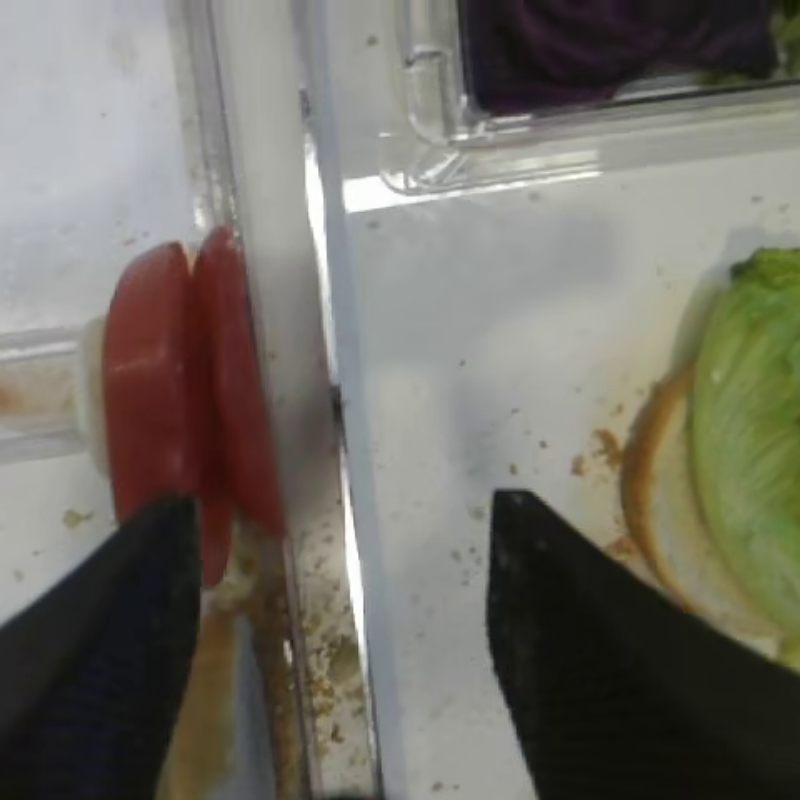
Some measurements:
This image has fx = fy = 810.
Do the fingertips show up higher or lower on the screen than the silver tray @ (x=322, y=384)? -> lower
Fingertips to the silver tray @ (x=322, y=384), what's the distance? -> roughly 5.0 in
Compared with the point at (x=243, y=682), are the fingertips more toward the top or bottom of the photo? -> top
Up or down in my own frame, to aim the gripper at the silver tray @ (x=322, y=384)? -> down
